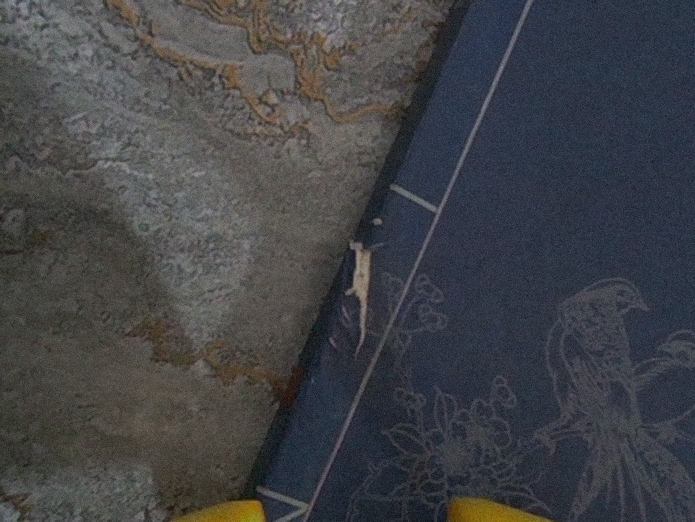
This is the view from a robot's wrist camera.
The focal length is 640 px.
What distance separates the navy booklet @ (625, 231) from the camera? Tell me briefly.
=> Roughly 4.5 inches from the viewpoint.
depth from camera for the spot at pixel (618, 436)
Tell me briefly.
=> Its depth is about 4.4 inches.
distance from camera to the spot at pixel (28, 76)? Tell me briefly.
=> Around 3.4 inches.
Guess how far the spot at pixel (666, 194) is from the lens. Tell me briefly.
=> Somewhere near 4.6 inches.
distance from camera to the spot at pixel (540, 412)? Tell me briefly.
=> Around 4.3 inches.
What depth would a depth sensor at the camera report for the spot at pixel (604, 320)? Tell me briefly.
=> Roughly 4.4 inches.
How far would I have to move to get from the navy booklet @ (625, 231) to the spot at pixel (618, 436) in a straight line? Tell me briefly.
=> Just about 1.5 inches.
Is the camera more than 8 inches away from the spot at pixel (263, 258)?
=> No.
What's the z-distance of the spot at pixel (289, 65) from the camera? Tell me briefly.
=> It's roughly 3.9 inches from the lens.
